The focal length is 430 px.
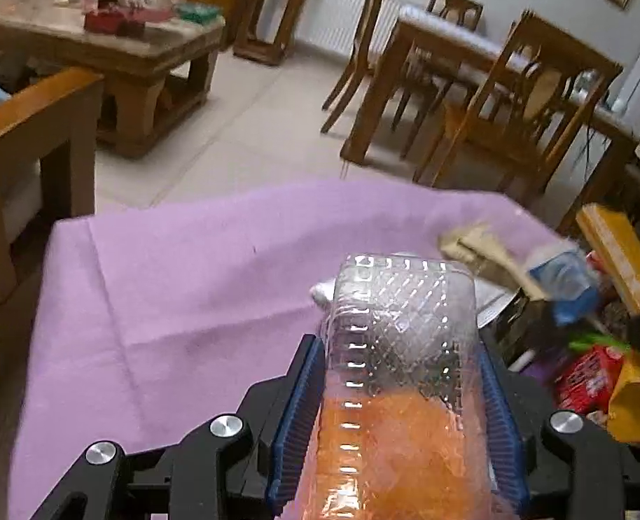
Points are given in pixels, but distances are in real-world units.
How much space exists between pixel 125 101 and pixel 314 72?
2010 millimetres

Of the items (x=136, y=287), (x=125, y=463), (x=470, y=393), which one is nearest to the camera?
(x=125, y=463)

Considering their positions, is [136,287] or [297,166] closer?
[136,287]

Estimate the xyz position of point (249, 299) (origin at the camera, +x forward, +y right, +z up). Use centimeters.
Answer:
(23.9, -3.9, -2.2)

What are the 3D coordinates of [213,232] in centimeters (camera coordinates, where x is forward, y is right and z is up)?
(27.0, -6.8, 1.7)

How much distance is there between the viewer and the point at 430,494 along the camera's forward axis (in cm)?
8.7

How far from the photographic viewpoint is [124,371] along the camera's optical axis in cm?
18.3

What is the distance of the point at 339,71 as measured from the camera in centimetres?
330.4

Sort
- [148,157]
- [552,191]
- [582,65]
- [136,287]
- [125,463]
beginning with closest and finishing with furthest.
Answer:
[125,463] < [136,287] < [582,65] < [148,157] < [552,191]

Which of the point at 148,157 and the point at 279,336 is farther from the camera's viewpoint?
the point at 148,157

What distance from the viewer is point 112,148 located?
5.136ft

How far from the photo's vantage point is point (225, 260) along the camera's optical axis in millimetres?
255

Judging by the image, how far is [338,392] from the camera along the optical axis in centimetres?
10.7

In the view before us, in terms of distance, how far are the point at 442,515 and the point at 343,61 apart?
3.67 meters

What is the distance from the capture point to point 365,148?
6.901 ft

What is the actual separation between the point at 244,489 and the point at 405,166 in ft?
7.72

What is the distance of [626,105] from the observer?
2.83 meters

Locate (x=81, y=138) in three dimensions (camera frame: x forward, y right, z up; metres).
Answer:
(0.780, -0.508, 0.240)

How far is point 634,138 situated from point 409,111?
152.9 cm

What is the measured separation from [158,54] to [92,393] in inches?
58.08

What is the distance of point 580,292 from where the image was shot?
0.24 metres

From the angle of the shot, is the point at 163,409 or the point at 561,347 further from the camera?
the point at 561,347

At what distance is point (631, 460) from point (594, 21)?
4.06 metres
